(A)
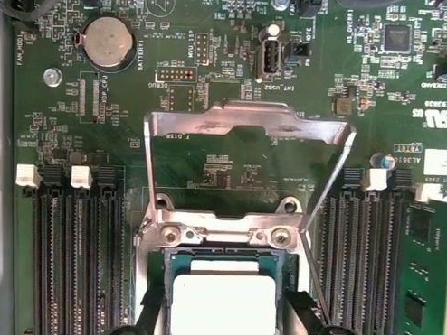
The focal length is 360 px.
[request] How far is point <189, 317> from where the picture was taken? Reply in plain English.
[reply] It's roughly 14.8 cm from the lens.
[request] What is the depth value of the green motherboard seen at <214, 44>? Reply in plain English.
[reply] Its depth is about 15.4 cm.
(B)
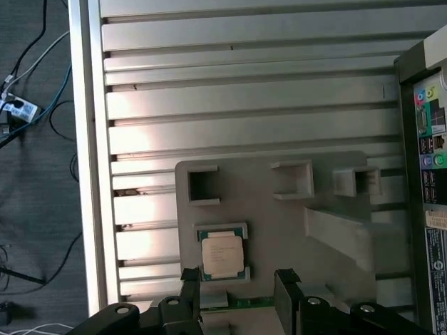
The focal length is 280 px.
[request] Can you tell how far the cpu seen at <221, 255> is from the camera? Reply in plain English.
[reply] Somewhere near 29.4 cm.
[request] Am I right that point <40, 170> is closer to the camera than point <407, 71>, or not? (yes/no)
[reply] no
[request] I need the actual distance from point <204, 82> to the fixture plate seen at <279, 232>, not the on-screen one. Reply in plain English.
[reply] Approximately 18.9 cm.
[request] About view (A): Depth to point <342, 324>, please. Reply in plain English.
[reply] About 16.5 cm.
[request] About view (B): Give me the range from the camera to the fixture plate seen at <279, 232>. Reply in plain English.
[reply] Its depth is about 31.2 cm.
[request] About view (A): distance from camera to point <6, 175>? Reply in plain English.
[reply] Estimated at 14.6 cm.
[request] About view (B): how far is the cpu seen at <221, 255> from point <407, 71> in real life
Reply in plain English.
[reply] Best guess: 27.5 cm.
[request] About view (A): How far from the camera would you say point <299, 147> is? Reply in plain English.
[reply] It's about 16.0 cm away.
